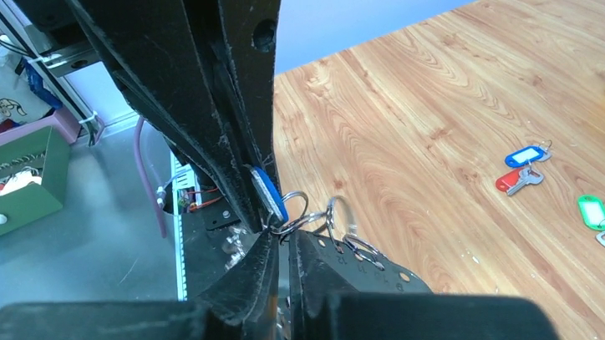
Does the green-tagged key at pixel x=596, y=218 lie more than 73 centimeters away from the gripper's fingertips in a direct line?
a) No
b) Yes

a)

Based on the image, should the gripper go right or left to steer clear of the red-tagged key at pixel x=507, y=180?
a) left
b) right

a)

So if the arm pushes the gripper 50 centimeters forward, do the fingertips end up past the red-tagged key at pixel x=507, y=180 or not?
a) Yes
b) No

a)

